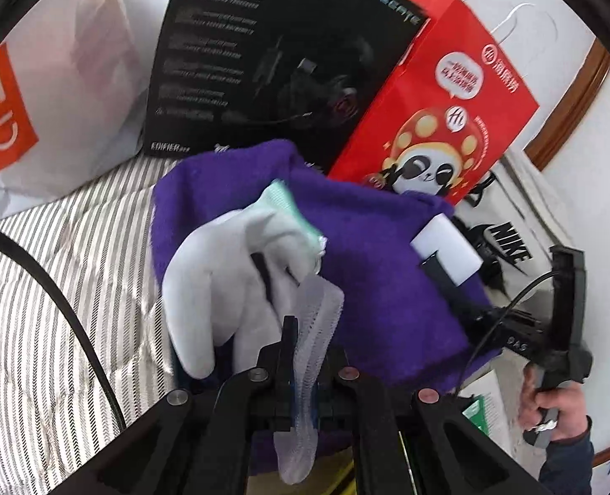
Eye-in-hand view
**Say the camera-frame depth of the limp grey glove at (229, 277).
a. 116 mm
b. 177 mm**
a

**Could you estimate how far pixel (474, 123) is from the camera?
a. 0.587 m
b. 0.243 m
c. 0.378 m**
b

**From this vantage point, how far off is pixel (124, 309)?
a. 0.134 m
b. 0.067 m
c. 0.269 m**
a

